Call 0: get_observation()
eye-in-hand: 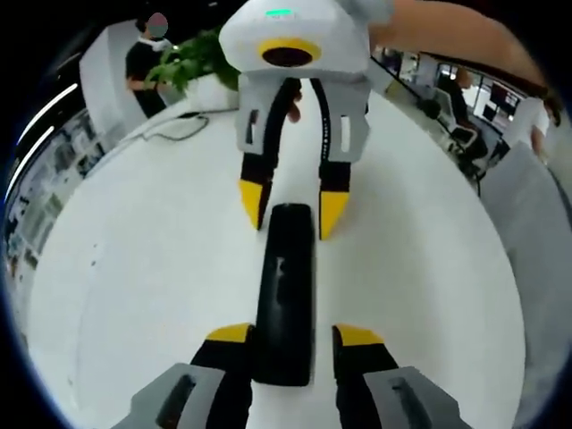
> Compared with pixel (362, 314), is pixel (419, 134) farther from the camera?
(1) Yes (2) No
(1)
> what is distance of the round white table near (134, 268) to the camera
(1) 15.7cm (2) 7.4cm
(1)
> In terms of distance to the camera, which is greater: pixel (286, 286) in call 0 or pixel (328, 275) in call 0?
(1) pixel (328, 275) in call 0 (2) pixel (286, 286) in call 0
(1)
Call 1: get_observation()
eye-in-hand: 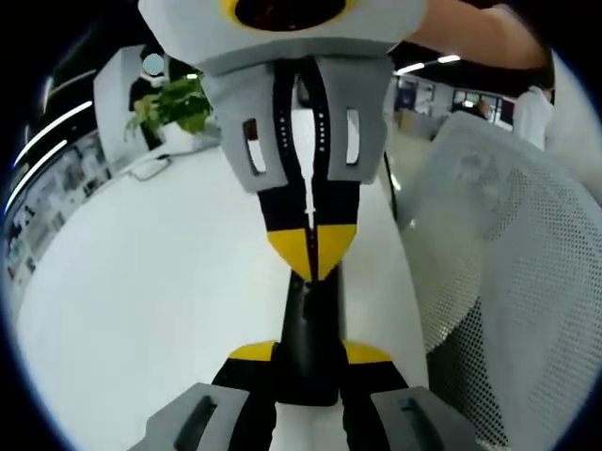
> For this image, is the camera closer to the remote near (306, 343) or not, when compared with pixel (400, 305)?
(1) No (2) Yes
(2)
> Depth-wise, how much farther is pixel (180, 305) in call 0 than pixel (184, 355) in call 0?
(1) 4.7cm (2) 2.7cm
(2)
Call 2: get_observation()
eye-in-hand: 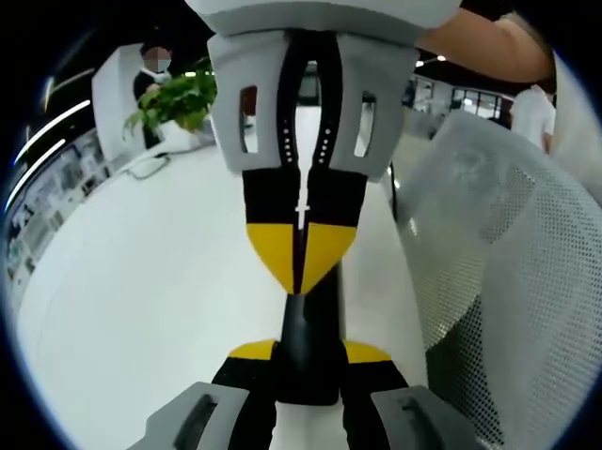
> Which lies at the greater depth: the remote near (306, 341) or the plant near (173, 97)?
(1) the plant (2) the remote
(1)
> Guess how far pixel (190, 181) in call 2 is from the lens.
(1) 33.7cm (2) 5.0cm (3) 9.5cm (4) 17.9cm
(1)
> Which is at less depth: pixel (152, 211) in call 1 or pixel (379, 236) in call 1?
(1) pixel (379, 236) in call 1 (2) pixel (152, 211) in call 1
(1)
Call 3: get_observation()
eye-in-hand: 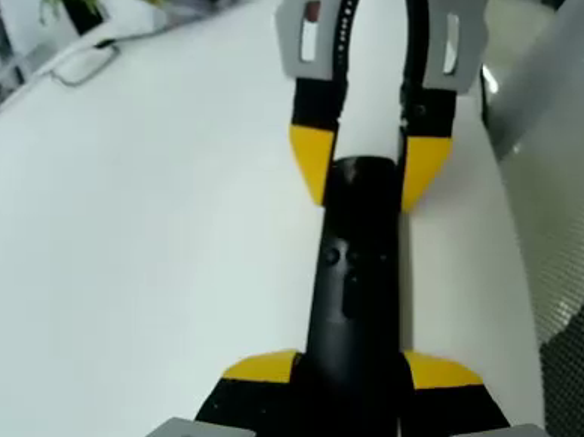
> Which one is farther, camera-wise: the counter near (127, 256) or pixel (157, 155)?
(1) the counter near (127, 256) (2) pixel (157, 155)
(2)
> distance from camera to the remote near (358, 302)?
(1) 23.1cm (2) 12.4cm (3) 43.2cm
(2)
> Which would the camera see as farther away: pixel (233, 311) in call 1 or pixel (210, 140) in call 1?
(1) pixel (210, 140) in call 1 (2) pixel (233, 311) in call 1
(1)
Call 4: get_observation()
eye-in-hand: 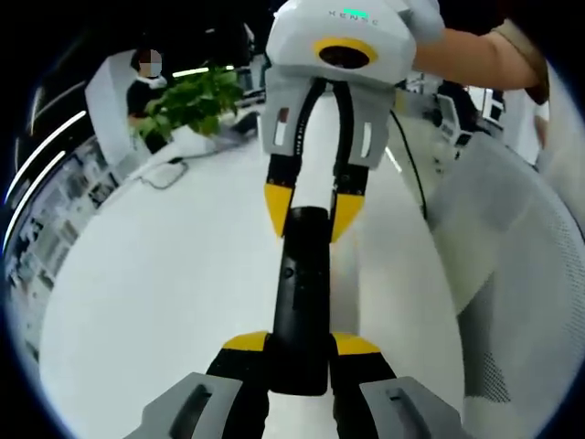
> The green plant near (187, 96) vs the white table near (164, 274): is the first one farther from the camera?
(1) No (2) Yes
(2)
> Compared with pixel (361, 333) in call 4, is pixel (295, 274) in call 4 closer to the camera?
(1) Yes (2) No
(1)
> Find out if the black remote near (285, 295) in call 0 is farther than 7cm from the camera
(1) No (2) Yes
(2)
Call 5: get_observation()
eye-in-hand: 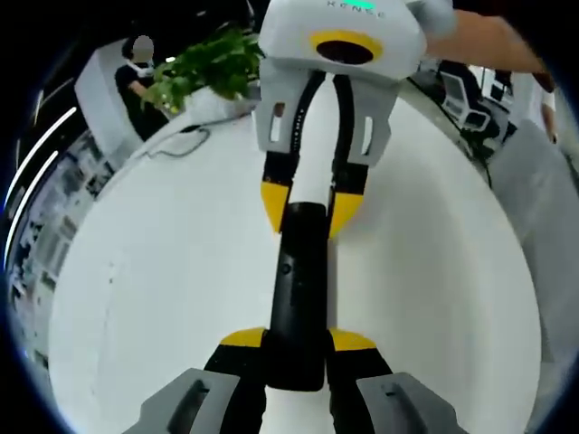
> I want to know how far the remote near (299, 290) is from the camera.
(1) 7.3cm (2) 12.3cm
(2)
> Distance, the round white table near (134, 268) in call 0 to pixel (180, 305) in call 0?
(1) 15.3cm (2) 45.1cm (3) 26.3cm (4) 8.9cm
(4)
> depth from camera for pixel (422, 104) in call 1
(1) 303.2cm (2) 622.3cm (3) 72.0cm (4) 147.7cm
(1)
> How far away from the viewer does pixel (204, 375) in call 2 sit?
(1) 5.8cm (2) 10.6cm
(2)
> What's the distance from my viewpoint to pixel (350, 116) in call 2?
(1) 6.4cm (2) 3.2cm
(1)
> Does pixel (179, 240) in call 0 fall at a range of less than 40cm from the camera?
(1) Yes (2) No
(1)
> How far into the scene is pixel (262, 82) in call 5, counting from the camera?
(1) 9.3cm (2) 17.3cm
(1)
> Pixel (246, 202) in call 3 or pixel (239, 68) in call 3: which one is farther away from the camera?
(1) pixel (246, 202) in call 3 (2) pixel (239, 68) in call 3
(2)
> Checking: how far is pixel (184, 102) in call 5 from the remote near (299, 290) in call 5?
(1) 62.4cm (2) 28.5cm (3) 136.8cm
(1)
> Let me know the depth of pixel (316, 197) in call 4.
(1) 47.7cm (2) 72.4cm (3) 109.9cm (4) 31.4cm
(4)
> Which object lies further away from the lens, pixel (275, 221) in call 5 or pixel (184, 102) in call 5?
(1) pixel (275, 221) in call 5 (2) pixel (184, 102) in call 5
(2)
